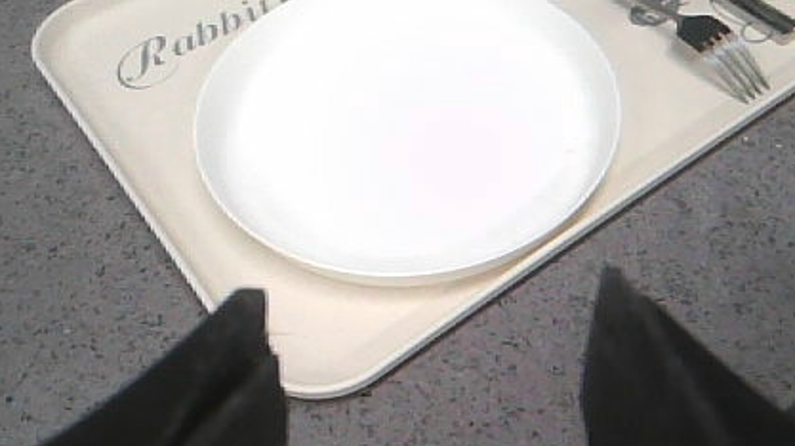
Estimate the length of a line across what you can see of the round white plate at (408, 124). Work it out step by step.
Physical size ≈ 18.0 cm
Opposite edges: (195, 126), (618, 126)
Size in the image = 618 − 195 = 423 px
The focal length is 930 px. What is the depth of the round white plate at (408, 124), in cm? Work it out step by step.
Distance from the camera = focal length × physical size ÷ size in the image = 930 × 18.0 ÷ 423 = 39.6 cm
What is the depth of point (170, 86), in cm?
44.2
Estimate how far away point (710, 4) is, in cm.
46.3
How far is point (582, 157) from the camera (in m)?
0.39
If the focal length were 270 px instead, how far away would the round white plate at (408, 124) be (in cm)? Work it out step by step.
Distance from the camera = focal length × physical size ÷ size in the image = 270 × 18.0 ÷ 423 = 11.5 cm
